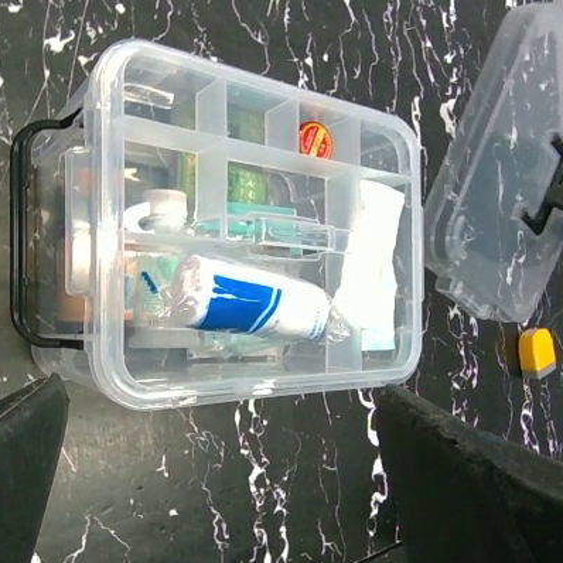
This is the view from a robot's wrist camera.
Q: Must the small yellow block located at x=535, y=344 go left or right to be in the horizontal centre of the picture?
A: left
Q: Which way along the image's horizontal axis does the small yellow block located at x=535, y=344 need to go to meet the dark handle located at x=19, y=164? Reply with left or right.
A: left
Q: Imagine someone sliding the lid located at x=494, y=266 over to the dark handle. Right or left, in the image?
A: left
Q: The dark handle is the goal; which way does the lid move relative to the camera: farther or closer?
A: closer
